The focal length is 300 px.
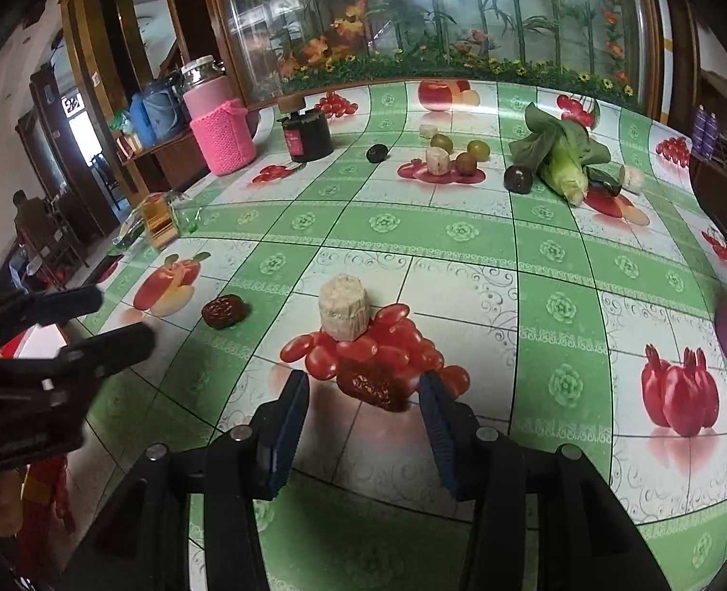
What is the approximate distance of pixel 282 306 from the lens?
0.577 ft

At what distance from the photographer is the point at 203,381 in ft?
0.482

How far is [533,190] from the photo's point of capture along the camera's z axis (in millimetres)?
229

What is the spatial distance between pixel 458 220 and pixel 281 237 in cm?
13.8

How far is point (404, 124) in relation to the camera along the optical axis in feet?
1.219

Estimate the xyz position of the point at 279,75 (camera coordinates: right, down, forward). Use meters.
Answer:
(-0.368, -0.978, 1.001)

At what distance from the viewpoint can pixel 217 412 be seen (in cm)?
13.3

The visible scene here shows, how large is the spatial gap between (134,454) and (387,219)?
0.239m

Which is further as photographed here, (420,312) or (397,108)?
(397,108)

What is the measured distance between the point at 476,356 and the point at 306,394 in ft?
0.265

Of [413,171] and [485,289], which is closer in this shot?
[485,289]

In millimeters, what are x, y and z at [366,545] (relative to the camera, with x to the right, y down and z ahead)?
(1, 97, 84)

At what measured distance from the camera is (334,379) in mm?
139

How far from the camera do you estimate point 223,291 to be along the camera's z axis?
0.196 meters

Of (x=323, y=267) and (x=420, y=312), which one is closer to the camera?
(x=420, y=312)

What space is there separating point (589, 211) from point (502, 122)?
0.669 ft

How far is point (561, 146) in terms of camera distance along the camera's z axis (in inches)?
7.82
